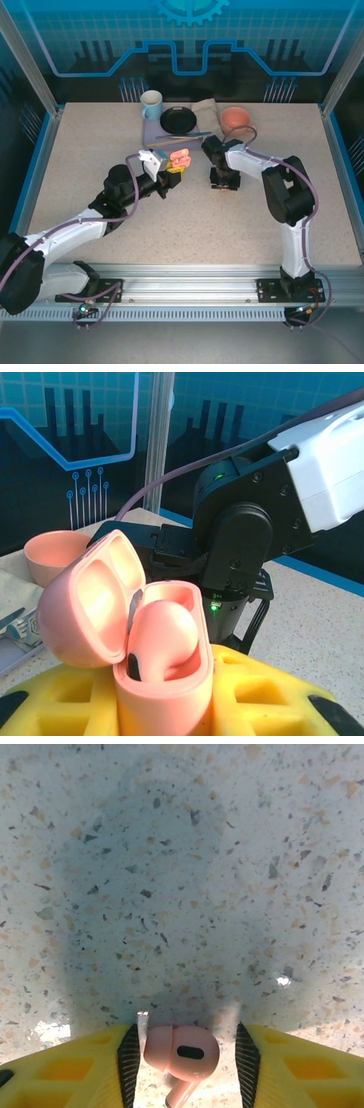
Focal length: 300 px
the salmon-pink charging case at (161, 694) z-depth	5 centimeters
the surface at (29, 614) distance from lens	41 centimeters
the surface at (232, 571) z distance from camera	18 centimeters
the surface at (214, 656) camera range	8 centimeters
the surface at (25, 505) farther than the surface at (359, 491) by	39 centimeters
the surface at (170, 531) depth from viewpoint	23 centimeters
